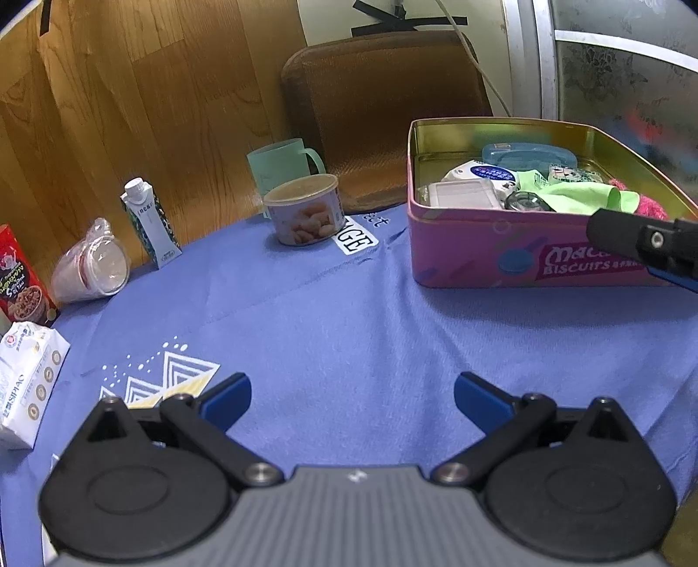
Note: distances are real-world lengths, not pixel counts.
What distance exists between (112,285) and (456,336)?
438mm

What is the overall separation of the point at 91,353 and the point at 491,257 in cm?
41.2

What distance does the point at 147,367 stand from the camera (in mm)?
242

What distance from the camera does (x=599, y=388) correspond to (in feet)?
0.512

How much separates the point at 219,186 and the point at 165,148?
0.114 metres

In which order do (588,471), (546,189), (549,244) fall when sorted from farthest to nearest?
(546,189)
(549,244)
(588,471)

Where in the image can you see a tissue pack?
[26,380]

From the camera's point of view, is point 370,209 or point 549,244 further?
point 370,209

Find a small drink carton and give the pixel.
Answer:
(148, 223)

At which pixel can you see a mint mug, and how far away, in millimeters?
(279, 166), 387 millimeters

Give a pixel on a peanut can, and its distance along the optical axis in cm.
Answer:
(306, 214), 32.5 cm

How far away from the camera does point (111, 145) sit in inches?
14.06

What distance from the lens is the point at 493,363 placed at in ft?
0.623

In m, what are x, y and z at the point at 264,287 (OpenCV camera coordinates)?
(-0.088, -0.010, 0.297)

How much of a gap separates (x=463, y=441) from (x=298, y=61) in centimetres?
50.6

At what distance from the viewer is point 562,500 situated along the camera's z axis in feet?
0.140

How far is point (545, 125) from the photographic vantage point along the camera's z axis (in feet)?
1.257

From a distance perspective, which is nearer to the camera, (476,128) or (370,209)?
(370,209)

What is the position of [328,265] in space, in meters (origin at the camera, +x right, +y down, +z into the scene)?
(-0.027, -0.031, 0.303)

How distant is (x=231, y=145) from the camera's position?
1.451ft

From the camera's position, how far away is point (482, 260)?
0.225m

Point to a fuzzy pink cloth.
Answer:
(650,205)

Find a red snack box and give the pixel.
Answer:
(22, 279)
